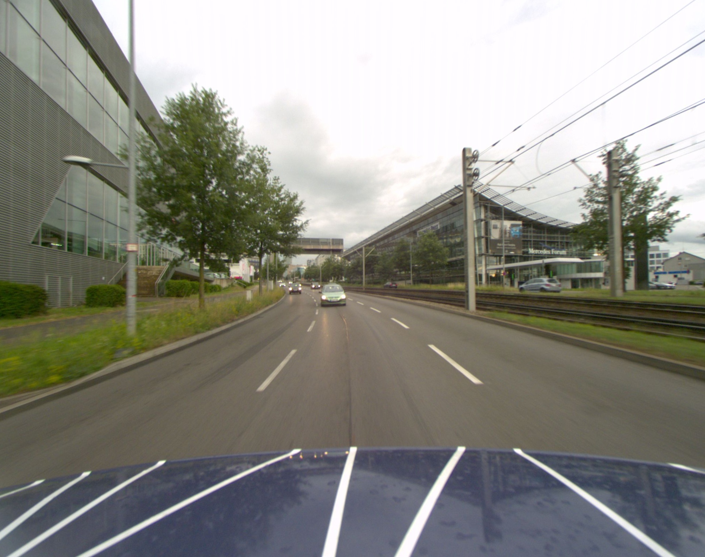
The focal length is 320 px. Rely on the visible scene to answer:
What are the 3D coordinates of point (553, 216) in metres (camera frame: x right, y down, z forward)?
(42.32, -12.91, 67.37)

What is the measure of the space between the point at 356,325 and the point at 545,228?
76047mm

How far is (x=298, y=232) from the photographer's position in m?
29.8

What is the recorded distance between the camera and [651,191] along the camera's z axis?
82.6 feet

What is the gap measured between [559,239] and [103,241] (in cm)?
8199

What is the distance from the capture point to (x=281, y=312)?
1950cm

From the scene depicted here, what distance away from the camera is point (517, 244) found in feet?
226

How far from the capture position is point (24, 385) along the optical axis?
5.27 m

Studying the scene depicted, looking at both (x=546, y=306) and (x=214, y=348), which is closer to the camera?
(x=214, y=348)

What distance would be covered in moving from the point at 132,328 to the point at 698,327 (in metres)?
15.6

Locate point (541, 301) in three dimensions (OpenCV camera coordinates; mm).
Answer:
(9988, 1255, 16802)

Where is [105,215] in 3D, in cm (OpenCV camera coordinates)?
(-1999, -507, 2615)

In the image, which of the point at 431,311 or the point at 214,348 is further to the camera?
the point at 431,311

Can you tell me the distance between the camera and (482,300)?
21.2 metres

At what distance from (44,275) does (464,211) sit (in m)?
23.5

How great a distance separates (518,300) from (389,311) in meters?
7.75

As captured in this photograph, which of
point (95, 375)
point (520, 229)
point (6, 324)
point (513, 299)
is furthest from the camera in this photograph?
point (520, 229)

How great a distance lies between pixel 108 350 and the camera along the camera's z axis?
23.2 ft

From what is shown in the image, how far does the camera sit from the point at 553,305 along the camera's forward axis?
620 inches

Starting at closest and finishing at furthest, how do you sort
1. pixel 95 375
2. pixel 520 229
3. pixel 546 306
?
pixel 95 375, pixel 546 306, pixel 520 229

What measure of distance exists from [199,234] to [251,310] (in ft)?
16.2

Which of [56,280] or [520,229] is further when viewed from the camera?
[520,229]

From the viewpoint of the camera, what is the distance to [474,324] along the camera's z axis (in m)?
11.6
